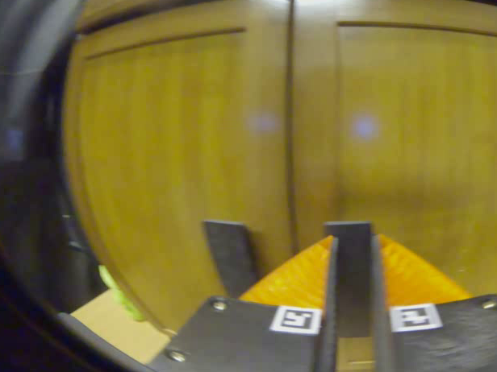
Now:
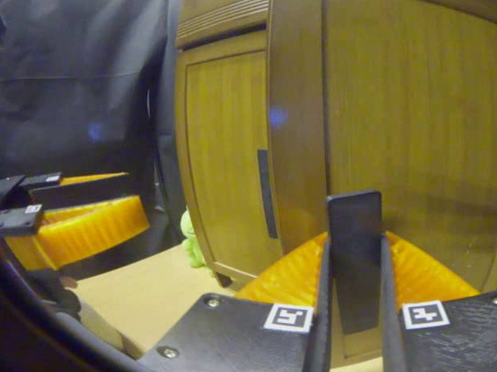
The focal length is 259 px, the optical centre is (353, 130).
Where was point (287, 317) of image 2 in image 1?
on the gripper
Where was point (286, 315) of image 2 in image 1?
on the gripper
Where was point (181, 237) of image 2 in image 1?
[103, 284]
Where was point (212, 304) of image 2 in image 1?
on the gripper
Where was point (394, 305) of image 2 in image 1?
on the gripper
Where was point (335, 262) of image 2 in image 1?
on the gripper
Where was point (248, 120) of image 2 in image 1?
[171, 157]
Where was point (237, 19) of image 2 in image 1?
out of view
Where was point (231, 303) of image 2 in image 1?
on the gripper
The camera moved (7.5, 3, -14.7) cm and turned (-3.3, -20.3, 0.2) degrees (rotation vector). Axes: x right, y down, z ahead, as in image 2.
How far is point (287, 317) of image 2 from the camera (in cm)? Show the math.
In image 1: it moves with the camera, so can't triangulate
Depth ≈ 5.8 cm
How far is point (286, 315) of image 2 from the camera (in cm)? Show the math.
In image 1: it moves with the camera, so can't triangulate
Depth ≈ 6.0 cm
